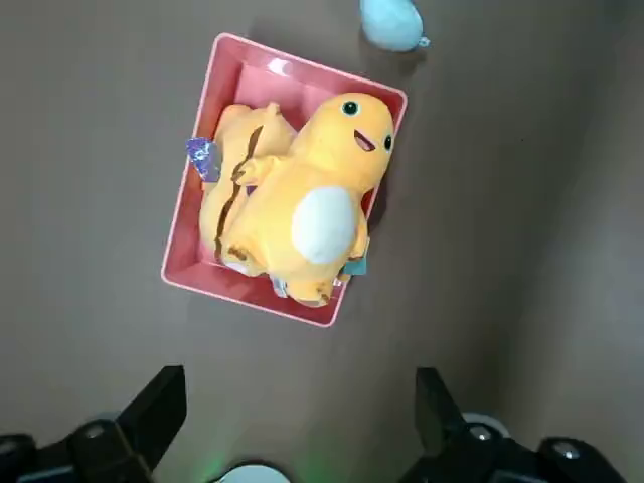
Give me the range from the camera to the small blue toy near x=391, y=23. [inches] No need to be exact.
about 19 inches

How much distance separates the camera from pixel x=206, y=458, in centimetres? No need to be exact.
about 68 centimetres

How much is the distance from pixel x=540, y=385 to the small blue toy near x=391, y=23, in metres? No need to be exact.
about 0.62 metres

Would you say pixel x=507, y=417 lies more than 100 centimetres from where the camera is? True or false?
false

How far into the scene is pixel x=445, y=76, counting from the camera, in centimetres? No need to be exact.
about 57 centimetres

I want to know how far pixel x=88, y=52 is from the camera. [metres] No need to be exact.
about 0.55 metres

